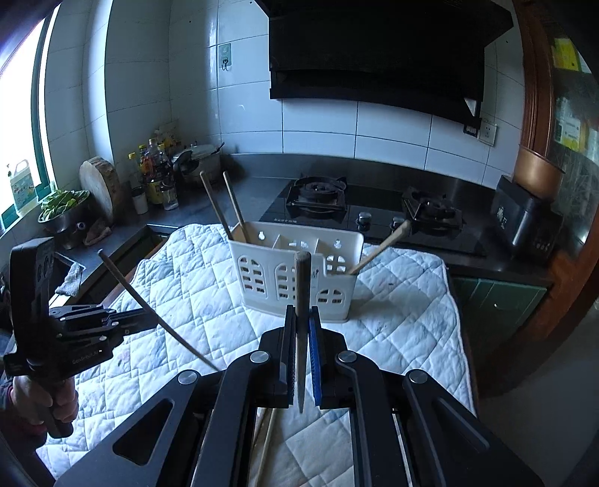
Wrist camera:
Pixel column 480, row 369 is at a depth of seventy-nine centimetres.
Pixel column 154, row 241 is at a depth of seventy-six centimetres.
Pixel column 238, row 154 is at a depth of one hundred three centimetres.
